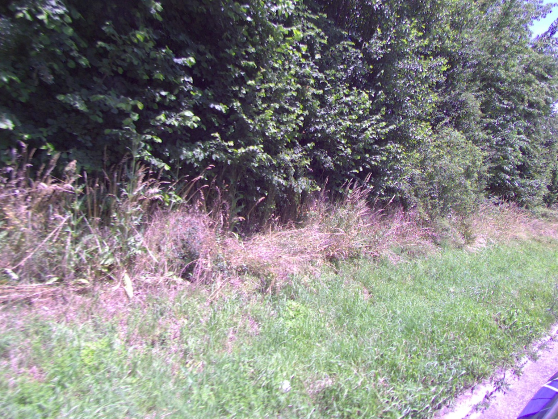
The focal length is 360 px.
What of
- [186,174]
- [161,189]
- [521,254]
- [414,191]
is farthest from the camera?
[521,254]

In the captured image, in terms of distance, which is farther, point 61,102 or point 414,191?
point 414,191

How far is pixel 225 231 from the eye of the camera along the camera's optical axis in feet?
19.5

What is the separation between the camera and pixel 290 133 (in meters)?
6.69

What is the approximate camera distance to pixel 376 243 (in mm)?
7824

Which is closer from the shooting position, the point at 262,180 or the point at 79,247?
the point at 79,247

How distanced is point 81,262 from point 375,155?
5916 mm

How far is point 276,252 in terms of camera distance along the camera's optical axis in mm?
5582

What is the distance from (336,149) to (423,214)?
126 inches

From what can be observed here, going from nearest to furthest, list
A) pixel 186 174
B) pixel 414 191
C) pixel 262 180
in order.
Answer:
pixel 186 174
pixel 262 180
pixel 414 191

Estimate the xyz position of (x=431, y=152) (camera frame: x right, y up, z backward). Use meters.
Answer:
(4.33, 1.57, -10.38)

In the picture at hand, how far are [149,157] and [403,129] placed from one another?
19.2 feet

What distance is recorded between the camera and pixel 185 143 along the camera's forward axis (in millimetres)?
5101

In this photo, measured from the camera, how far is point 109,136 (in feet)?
14.3

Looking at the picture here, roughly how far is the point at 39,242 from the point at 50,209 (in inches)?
16.4

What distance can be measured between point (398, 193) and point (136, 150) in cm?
716

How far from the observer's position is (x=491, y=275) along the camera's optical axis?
25.3ft

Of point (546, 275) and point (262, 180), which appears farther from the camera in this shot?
point (546, 275)

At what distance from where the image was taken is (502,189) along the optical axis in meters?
17.9

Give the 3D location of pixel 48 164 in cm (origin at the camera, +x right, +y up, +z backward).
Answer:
(-270, 50, -410)

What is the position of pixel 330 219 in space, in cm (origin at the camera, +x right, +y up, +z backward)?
(97, -18, -683)

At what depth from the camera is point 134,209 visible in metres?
4.26

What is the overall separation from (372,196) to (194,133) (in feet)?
14.9
